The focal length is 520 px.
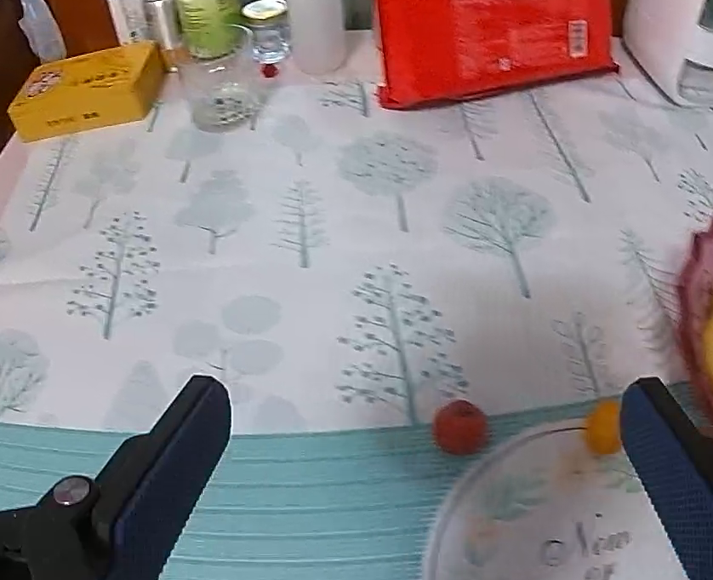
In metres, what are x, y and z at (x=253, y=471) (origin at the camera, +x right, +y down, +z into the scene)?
(-0.066, 0.115, 0.313)

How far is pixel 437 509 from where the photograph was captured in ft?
0.965

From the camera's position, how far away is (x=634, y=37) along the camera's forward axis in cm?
52.9

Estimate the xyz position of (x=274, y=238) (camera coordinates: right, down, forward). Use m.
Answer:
(-0.067, -0.041, 0.421)

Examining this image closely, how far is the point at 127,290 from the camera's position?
0.397m

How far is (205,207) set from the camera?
0.446 metres

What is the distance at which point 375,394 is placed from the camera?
340mm

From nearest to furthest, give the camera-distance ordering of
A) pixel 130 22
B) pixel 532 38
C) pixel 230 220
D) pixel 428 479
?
1. pixel 428 479
2. pixel 230 220
3. pixel 532 38
4. pixel 130 22

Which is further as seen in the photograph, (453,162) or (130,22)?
(130,22)

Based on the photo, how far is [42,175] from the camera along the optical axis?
0.489m

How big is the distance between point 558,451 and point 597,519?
0.174 ft

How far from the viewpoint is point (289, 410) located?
33.7 cm

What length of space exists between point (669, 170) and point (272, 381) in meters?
0.421

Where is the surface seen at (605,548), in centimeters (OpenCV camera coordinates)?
(14.6, 16.3, 26.7)

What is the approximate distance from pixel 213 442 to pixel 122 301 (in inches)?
12.79

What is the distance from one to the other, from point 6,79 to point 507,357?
5.752 ft

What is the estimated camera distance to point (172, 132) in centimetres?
51.1

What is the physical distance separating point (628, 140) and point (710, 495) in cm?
50.2

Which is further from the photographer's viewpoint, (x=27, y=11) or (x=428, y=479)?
(x=27, y=11)

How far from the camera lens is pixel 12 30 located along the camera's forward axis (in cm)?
131.0

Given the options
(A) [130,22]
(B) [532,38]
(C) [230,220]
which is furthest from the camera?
(A) [130,22]

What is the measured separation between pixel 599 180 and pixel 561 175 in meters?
0.037

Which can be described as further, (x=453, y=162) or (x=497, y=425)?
(x=453, y=162)
